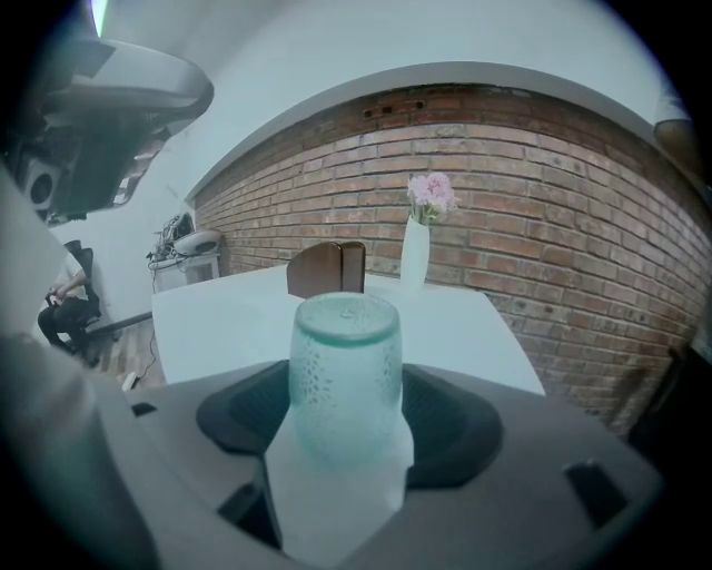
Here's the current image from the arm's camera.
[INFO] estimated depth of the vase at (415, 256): 41.8cm
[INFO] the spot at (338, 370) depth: 7.1cm
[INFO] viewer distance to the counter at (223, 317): 26.0cm
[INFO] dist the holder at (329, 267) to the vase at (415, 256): 24.3cm
